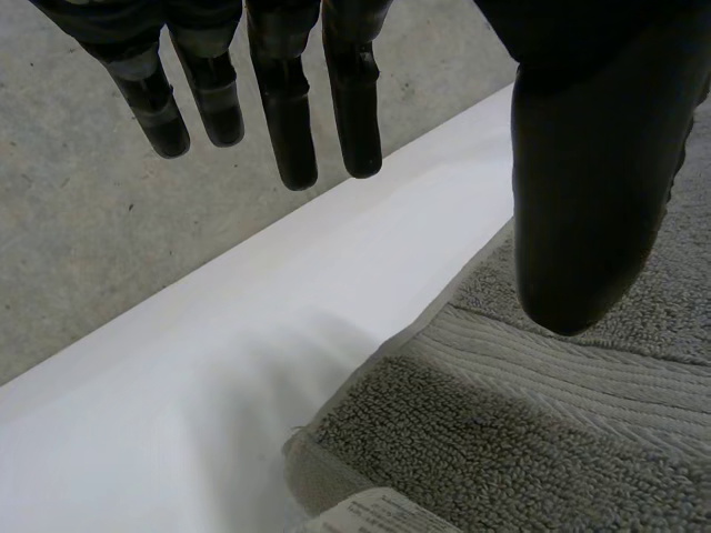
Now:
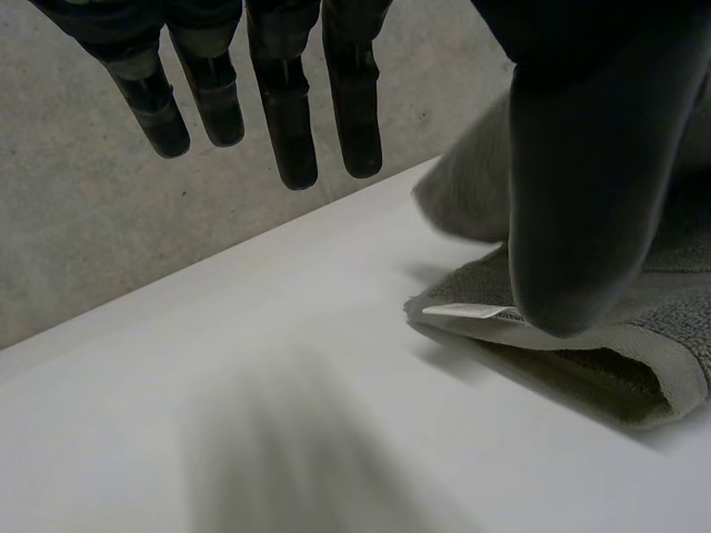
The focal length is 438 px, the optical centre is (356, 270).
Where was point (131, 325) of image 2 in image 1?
[78, 385]
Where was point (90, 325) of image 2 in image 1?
[24, 393]
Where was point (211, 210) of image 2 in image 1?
[170, 224]
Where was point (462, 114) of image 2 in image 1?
[449, 82]
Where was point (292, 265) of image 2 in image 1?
[283, 276]
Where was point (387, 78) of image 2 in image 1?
hidden
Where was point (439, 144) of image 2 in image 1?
[428, 119]
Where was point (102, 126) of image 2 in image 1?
[8, 129]
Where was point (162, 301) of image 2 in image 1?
[119, 346]
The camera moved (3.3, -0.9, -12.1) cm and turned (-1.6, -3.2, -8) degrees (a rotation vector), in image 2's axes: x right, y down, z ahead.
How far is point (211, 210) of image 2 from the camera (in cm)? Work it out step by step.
Match in image 1: (170, 224)
Lens distortion: small
With the camera's turn undone = (170, 224) rotated by (1.6, 3.2, 8) degrees = (206, 189)
Shift in y = 189 − 210 = -21 px
Pixels from centre = 189 − 270 = -81 px
Depth = (focal length × move down − pixels from centre × move ahead) / shift = (438 × (-0.9) − (-81) × (-12.1)) / (-21) = (-394.2 − 980.1) / (-21) = -1374.3 / (-21) = 65.4 cm
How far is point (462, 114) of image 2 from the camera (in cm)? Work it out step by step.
Match in image 1: (449, 82)
Lens distortion: small
With the camera's turn undone = (449, 82) rotated by (1.6, 3.2, 8) degrees = (503, 81)
Shift in x = 503 − 462 = 41 px
Pixels from centre = 503 − 356 = 147 px
Depth = (focal length × move right − pixels from centre × move ahead) / shift = (438 × 3.3 − 147 × (-12.1)) / 41 = (1445.4 − (-1778.7)) / 41 = 3224.1 / 41 = 78.6 cm
